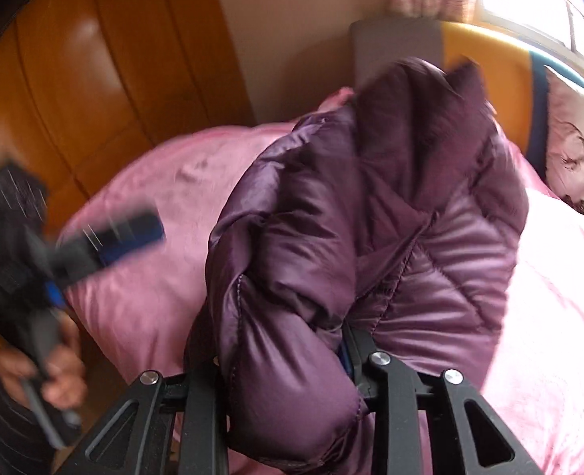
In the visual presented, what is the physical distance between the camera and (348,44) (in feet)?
3.213

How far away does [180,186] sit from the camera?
1.741 ft

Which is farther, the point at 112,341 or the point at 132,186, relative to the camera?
the point at 132,186

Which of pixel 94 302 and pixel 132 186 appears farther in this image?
pixel 132 186

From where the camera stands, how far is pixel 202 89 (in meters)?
1.204

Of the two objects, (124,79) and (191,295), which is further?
(124,79)

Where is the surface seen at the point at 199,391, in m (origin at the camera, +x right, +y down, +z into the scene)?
(-0.030, 0.047, 0.062)

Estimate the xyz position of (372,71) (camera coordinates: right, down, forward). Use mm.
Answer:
(333, -718, 839)

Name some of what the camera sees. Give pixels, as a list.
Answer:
- brown wooden wardrobe (78,85)
- bed (558,305)
- puffy purple jacket (358,225)

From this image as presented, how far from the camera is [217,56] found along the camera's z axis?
118.7 centimetres

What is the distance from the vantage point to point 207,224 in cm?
40.3

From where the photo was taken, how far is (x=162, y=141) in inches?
42.95

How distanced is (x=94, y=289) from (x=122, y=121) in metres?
0.939

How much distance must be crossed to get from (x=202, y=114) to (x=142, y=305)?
131.2 centimetres

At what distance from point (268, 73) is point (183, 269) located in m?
1.497

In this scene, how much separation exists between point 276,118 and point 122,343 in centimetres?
163.8

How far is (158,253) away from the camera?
37.8 cm

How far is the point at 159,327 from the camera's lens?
27.3 cm
